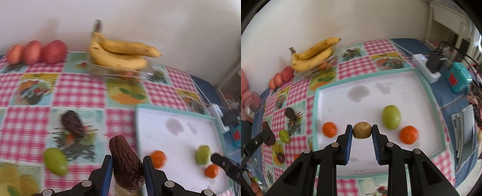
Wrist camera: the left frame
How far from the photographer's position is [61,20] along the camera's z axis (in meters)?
0.343

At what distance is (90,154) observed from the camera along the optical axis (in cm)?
22.0

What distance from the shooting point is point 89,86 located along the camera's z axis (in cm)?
32.5

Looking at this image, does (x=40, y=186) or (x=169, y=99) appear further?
(x=169, y=99)

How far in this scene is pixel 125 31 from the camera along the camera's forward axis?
1.328 feet

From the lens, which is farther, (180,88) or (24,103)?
(180,88)

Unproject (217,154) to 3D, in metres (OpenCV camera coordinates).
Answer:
(0.165, 0.087, 0.161)

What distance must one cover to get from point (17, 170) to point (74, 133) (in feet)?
0.457

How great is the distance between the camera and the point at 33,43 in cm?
31.1

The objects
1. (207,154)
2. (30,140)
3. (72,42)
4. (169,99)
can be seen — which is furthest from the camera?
(72,42)

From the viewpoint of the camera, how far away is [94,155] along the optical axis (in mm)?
221

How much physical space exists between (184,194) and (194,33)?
0.536 m

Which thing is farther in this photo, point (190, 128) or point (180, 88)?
point (180, 88)

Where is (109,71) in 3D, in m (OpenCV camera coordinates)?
(-0.028, -0.067, 0.318)

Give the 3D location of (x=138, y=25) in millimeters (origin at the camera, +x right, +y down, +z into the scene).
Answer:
(55, -247, 393)

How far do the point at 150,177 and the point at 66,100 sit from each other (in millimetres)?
254

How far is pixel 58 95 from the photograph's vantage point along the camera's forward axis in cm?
28.4

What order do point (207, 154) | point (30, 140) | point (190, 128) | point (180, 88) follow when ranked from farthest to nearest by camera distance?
point (180, 88) > point (190, 128) > point (207, 154) > point (30, 140)

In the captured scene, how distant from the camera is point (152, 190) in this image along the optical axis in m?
0.063

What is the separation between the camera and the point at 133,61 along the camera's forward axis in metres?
0.336

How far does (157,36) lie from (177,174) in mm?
432

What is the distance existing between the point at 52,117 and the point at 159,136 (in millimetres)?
237

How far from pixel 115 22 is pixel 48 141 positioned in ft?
1.263
